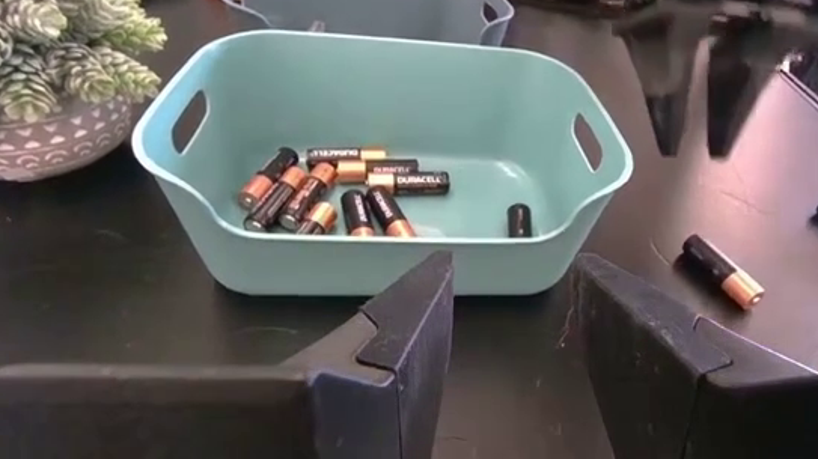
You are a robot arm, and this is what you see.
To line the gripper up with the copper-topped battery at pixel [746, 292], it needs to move 142 mm right.
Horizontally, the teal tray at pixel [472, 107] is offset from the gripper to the left.
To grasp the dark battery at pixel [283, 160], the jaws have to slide left.
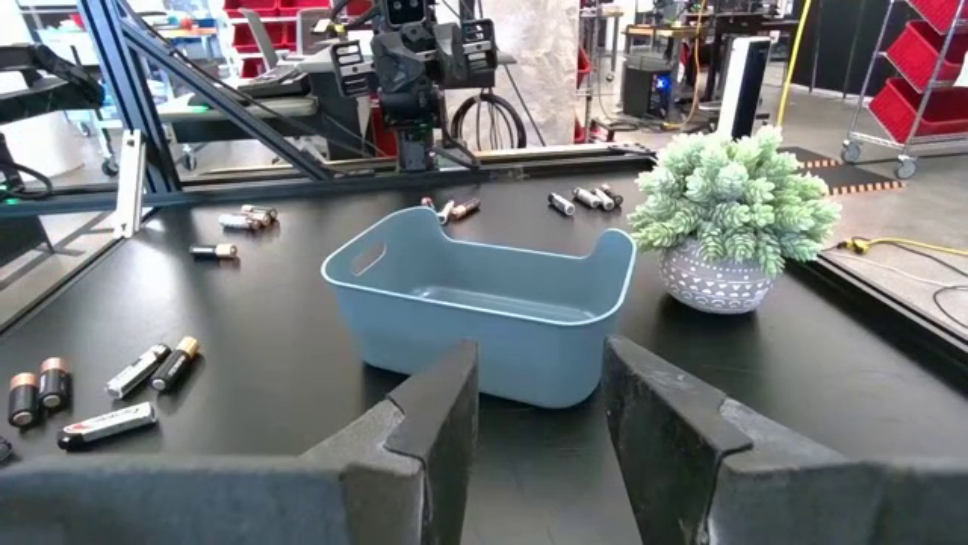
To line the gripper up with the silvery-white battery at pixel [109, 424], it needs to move 249 mm left.
